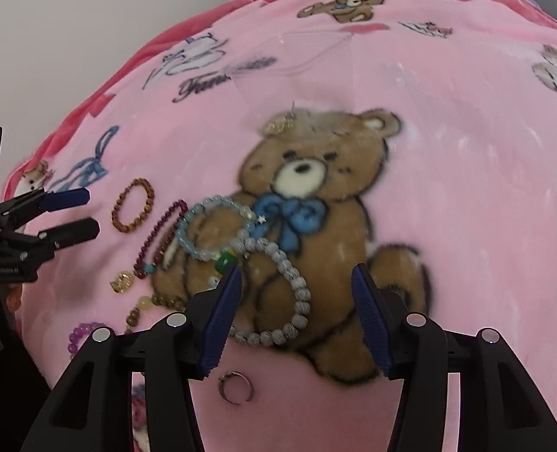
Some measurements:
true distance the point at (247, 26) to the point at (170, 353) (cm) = 62.1
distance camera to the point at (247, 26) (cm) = 46.5
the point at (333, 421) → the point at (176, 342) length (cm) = 8.9
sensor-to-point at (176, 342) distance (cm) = 7.2
